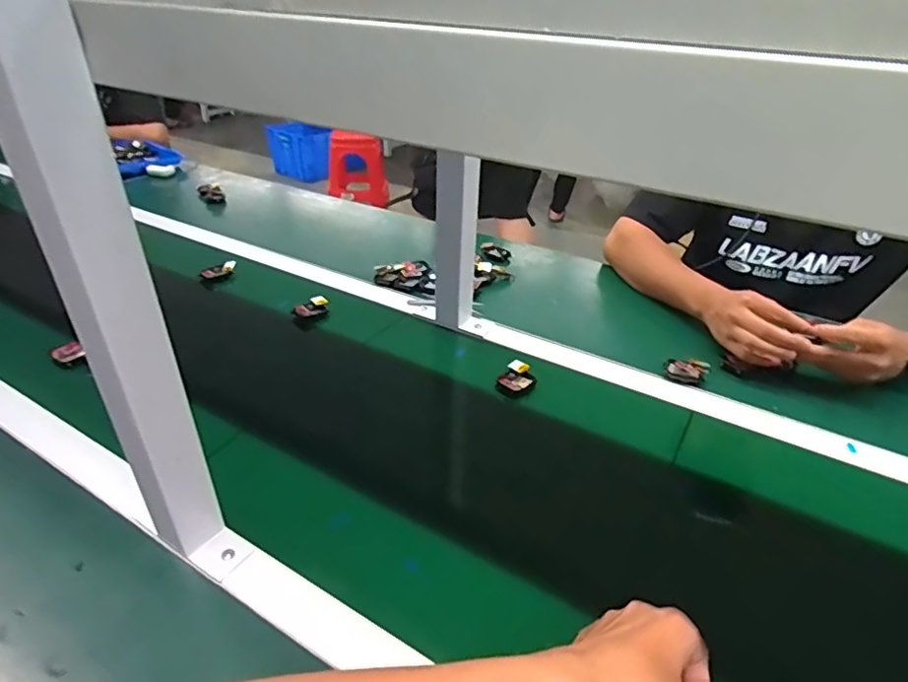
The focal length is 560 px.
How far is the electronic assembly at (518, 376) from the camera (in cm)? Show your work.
Edges: (528, 364), (503, 394)
Actual size ~ 4.8 cm
Size in the image = sqrt((528 - 503)**2 + (394 - 364)**2) = 39 px
Distance = focal length * actual size / size in the image = 560 * 4.8 / 39 = 68.9 cm
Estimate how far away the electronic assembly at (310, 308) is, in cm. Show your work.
Edges: (292, 313), (328, 302)
Actual size ~ 5.6 cm
Size in the image = sqrt((328 - 292)**2 + (313 - 302)**2) = 38 px
Distance = focal length * actual size / size in the image = 560 * 5.6 / 38 = 82.5 cm
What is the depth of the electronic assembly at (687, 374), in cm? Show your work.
Edges: (664, 366), (707, 372)
Actual size ~ 5.6 cm
Size in the image = sqrt((707 - 664)**2 + (372 - 366)**2) = 43 px
Distance = focal length * actual size / size in the image = 560 * 5.6 / 43 = 72.9 cm
